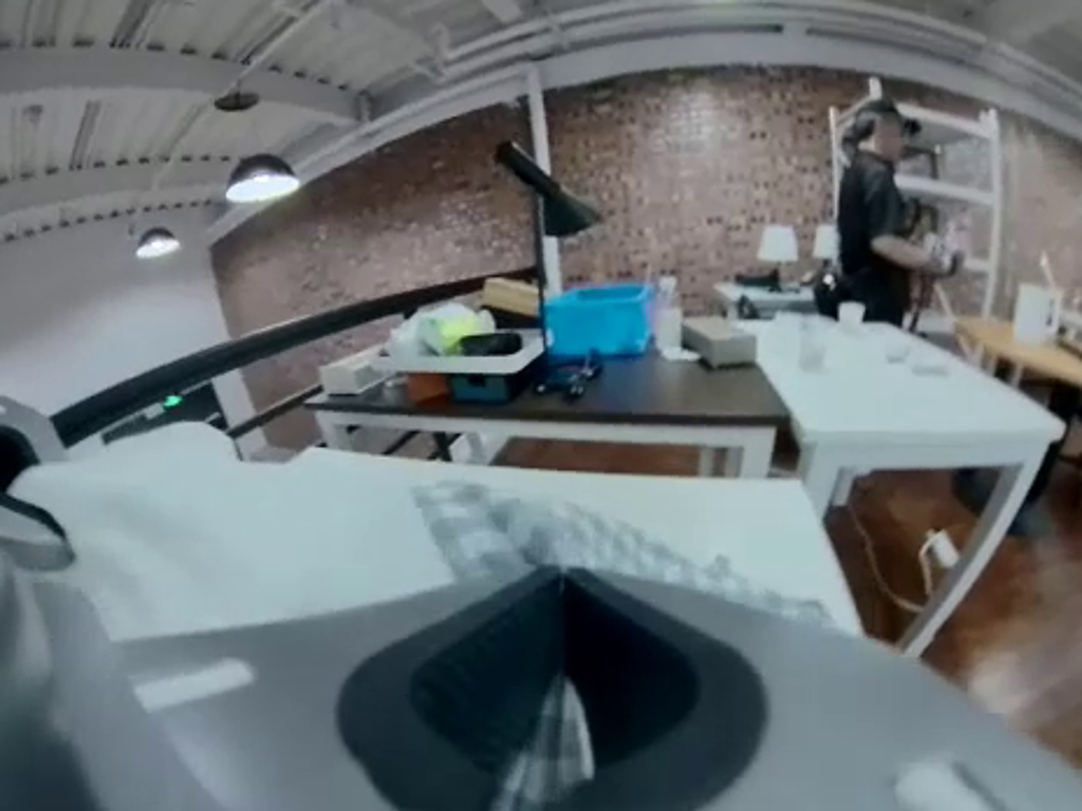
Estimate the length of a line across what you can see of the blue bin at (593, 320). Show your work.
True size ≈ 30.2 cm
Edge pixels: (544, 327), (653, 317)
Apparent size = √((653 − 544)² + (327 − 317)²) = 109 px
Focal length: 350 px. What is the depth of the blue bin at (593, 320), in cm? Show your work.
Distance = focal length × true size ÷ apparent size = 350 × 30.2 ÷ 109 = 97.0 cm
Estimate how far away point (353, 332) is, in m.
3.747
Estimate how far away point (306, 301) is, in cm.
380.9
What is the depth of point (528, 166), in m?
0.579
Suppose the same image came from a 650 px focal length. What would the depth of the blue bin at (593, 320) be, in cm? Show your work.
Distance = focal length × true size ÷ apparent size = 650 × 30.2 ÷ 109 = 180.1 cm
